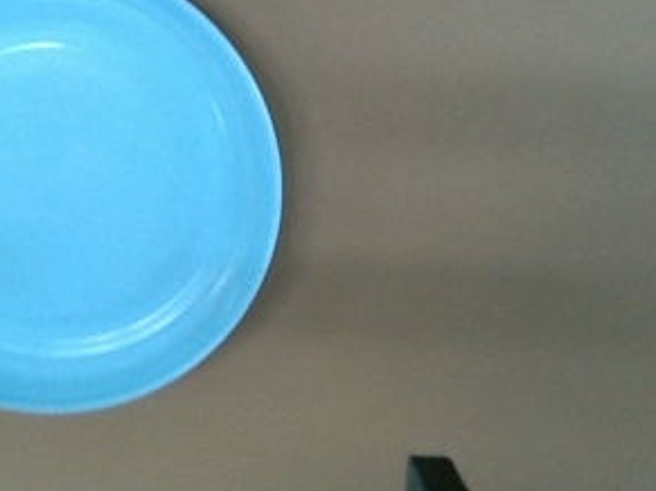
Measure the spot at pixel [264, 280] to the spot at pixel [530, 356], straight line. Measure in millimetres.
~128 millimeters
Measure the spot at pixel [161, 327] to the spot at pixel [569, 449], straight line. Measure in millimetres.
~203 millimeters
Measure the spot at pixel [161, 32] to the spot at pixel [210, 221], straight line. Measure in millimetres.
~83 millimeters
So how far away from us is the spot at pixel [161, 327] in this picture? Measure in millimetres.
~383 millimeters
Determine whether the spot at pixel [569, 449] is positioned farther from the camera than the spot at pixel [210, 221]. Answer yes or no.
Yes
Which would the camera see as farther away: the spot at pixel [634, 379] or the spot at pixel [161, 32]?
The spot at pixel [634, 379]
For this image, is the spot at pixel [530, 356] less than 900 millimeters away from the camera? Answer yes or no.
Yes
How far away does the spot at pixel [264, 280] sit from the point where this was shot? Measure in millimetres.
~394 millimeters
